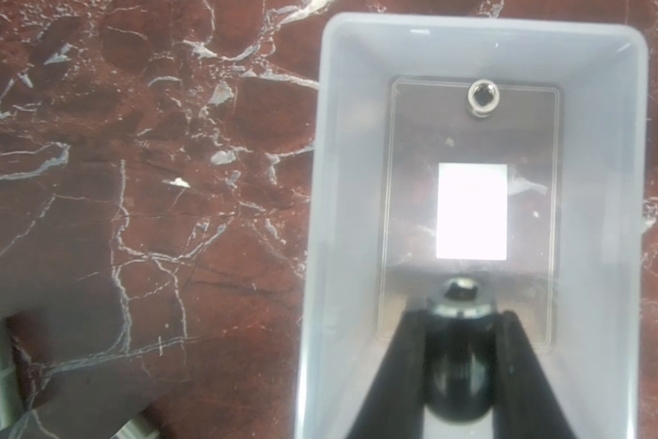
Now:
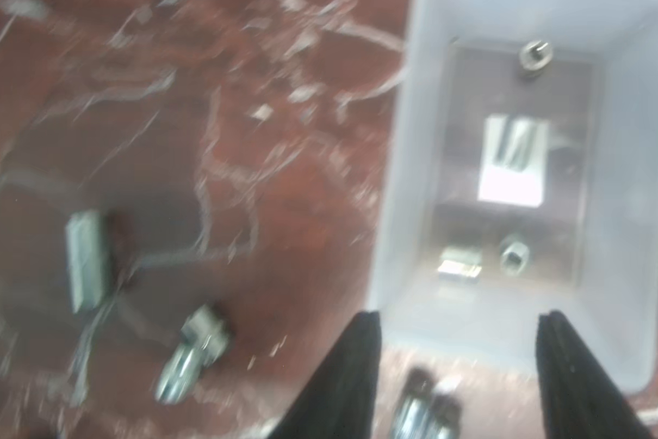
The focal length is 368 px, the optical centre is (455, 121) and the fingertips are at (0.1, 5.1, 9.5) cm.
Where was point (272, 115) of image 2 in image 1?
[192, 183]
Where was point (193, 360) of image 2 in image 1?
out of view
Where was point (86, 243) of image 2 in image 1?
out of view
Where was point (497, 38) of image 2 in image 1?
[442, 75]
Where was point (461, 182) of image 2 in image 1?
[415, 241]
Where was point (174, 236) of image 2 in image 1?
[91, 334]
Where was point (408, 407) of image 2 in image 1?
out of view
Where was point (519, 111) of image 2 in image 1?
[473, 154]
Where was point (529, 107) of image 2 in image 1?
[483, 148]
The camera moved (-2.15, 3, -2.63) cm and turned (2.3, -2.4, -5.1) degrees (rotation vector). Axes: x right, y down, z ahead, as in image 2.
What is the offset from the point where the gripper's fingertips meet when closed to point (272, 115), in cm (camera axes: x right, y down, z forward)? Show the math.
Same point in image 1: (192, 183)
Lens distortion: small
With the camera's turn undone = (192, 183) rotated by (-2.3, 2.4, 5.1) degrees = (208, 174)
Disparity in x = 208 − 272 = -64 px
Pixels from centre = 208 − 455 = -247 px
Depth = (focal length × move right − pixels from centre × move ahead) ÷ disparity = (368 × (-2.15) − (-247) × (-2.63)) ÷ (-64) = (-791.2 − 649.61) ÷ (-64) = -1440.81 ÷ (-64) = 22.5 cm
Right of the camera = (x − centre x) × depth ÷ focal length = (272 − 455) × 22.5 ÷ 368 = -11.2 cm
Down from the camera = (y − centre y) × depth ÷ focal length = (115 − 121) × 22.5 ÷ 368 = -0.4 cm
From the fingertips = (right, down, depth) − fingertips = (-11.2, -0.4, 22.5) − (0.1, 5.1, 9.5) = (-11.3, -5.5, 13.0) cm
Between the fingers? no
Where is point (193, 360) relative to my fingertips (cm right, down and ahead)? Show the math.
Same point in image 1: out of view, so can't triangulate
Estimated depth ≈ 20.5 cm
Right of the camera ≈ -14.6 cm
Down from the camera ≈ 12.4 cm
From the fingertips = (right, down, depth) − fingertips = (-14.6, 12.4, 20.5) − (0.1, 5.1, 9.5) = (-14.7, 7.3, 11.0) cm
Between the fingers? no
